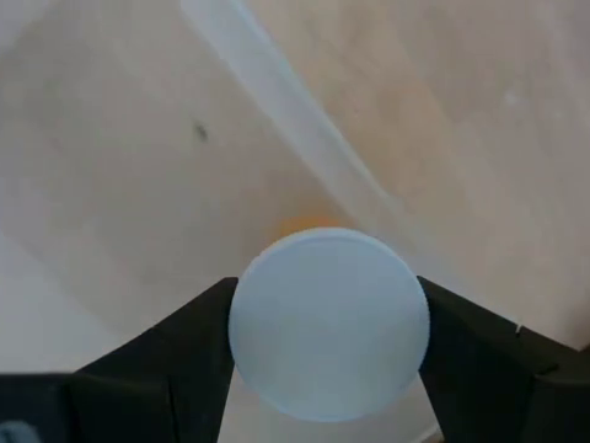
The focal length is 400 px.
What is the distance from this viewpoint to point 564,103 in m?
0.163

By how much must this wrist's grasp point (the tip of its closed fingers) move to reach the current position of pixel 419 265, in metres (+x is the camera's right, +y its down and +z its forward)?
(0.047, 0.000, 0.064)

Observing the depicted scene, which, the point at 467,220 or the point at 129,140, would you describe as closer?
the point at 129,140

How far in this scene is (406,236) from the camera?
0.554 feet

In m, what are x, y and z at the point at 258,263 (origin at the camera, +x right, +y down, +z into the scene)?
(-0.008, 0.009, 0.082)

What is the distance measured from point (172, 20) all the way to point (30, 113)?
0.201 feet

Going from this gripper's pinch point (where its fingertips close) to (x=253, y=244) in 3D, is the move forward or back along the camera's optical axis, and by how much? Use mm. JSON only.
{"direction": "forward", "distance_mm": 52}

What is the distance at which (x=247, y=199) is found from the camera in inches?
6.17

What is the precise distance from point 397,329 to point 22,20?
15.4 centimetres

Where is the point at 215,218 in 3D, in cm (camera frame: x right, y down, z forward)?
(-3.2, -0.1, 15.7)

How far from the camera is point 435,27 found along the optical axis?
149mm

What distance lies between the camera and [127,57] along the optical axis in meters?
0.138

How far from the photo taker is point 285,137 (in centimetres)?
15.3

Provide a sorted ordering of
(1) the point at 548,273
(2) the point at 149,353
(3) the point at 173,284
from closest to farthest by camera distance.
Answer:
1. (2) the point at 149,353
2. (3) the point at 173,284
3. (1) the point at 548,273

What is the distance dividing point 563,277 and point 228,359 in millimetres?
166

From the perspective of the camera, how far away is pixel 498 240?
0.175m

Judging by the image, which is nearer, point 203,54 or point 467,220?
point 203,54

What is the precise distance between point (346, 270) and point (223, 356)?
0.106 feet

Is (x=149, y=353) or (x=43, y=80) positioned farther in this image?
(x=43, y=80)

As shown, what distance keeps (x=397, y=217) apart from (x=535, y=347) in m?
0.102

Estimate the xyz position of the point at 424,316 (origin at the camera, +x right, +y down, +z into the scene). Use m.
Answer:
(0.028, 0.021, 0.087)

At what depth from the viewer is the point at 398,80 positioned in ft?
0.500

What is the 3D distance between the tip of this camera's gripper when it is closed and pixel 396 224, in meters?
0.070

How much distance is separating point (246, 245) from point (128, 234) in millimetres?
47

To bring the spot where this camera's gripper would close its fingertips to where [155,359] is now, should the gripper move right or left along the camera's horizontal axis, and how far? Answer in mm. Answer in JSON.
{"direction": "left", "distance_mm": 29}

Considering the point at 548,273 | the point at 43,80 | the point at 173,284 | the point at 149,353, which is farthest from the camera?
the point at 548,273

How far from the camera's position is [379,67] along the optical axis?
15.0 centimetres
